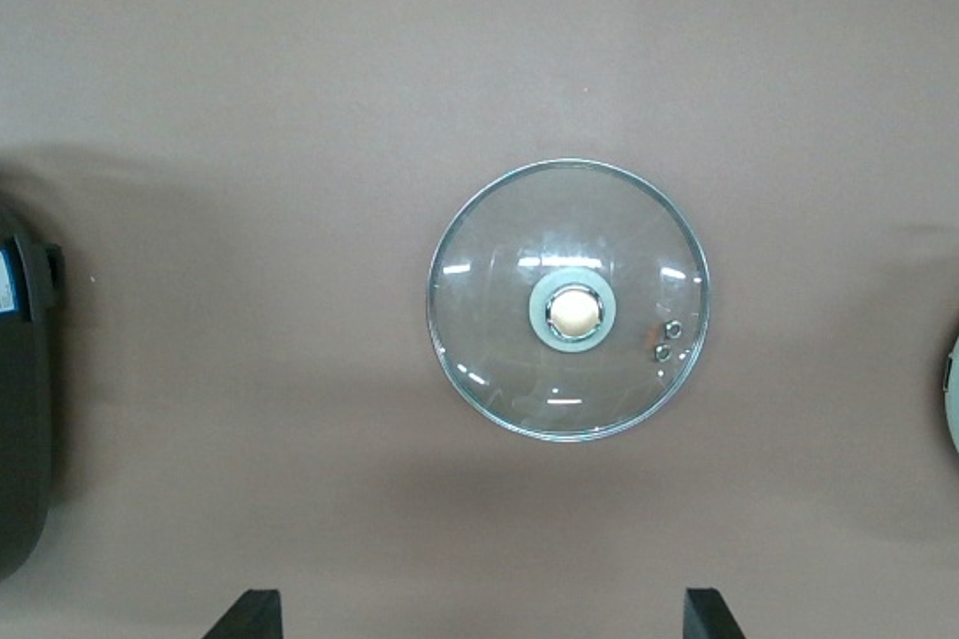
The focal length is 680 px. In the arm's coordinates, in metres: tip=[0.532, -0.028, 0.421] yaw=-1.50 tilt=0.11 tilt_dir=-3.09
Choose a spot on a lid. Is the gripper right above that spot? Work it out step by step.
Lid: at (505, 342)
Going straight down, the gripper lands at: (517, 320)
Gap right in the picture ~ -0.010 m
Gap up in the picture ~ -0.018 m
Picture right, in the arm's axes = (cos(yaw), sin(yaw)) = (cos(-1.50), sin(-1.50)) = (0.071, -0.997)
Picture up, in the arm's axes = (-sin(yaw), cos(yaw)) = (0.997, 0.071)
Move = gap right * picture right + gap up * picture up = -0.010 * (0.071, -0.997) + (-0.018) * (0.997, 0.071) = (-0.019, 0.009) m
Goal = tip + move = (0.532, -0.028) + (-0.019, 0.009) = (0.513, -0.019) m
Distance to move = sqrt((-0.019)**2 + 0.009**2) = 0.021 m
Lined up (within 0.02 m)? 0.021 >= 0.02, so no
